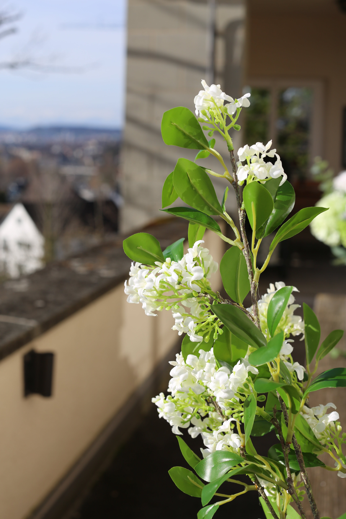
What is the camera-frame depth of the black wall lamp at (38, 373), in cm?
135.1
